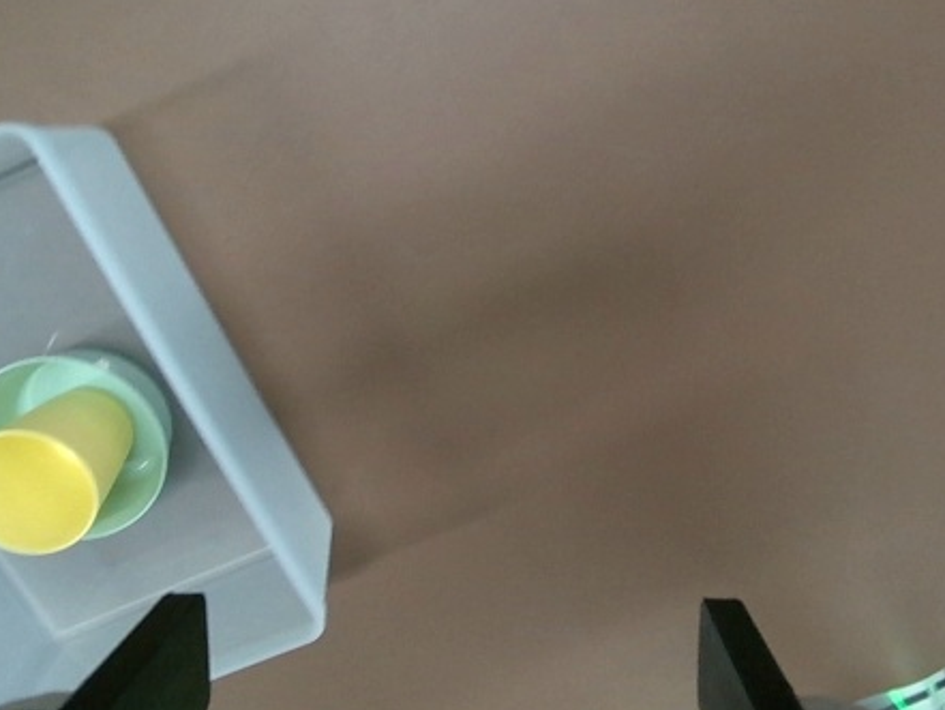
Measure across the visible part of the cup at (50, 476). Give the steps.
True size ≈ 7.4 cm
Edges: (19, 418), (83, 535)
Size in pixels = sqrt((83 - 19)^2 + (535 - 418)^2) = 133 px
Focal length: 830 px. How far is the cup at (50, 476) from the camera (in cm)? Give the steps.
Depth = focal length * true size / size in pixels = 830 * 7.4 / 133 = 46.2 cm
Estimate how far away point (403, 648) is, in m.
0.617
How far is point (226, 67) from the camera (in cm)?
48.3
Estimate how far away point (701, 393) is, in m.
0.564
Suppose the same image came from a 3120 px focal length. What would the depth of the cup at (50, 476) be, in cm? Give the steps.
Depth = focal length * true size / size in pixels = 3120 * 7.4 / 133 = 173.6 cm
